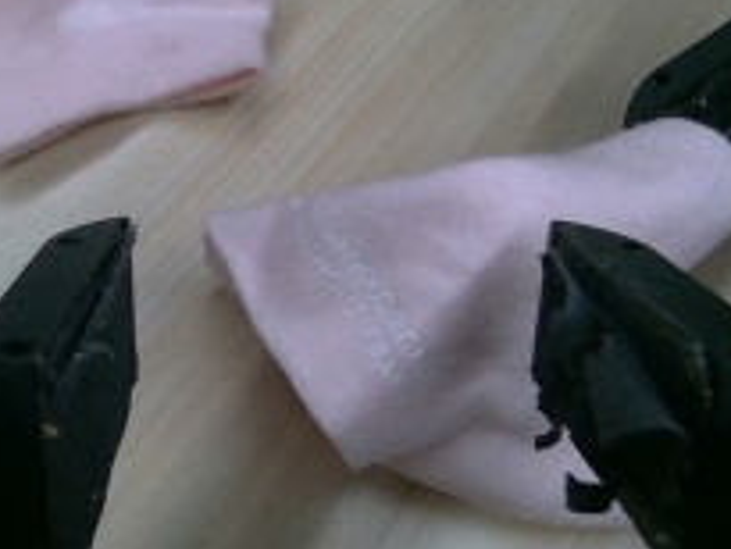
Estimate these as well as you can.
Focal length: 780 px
- Is the gap between the camera and point (465, 326) smaller than 20 centimeters?
- yep
- What's the camera depth reading for point (41, 536) (centimetres)? Use a full sentence.
- The depth of point (41, 536) is 7.1 centimeters.
- How far into the scene is point (16, 208), counting from the camera (centimetres)? Use a full sentence.
- Point (16, 208) sits 14.5 centimeters from the camera.
- How far into the scene is point (379, 229), counting from the camera (centimetres)? Use a full sentence.
- From the lens, point (379, 229) is about 12.3 centimeters away.
- Depth reading at point (219, 222) (centimetres)? Use a full sentence.
- In camera coordinates, point (219, 222) has a depth of 12.8 centimeters.
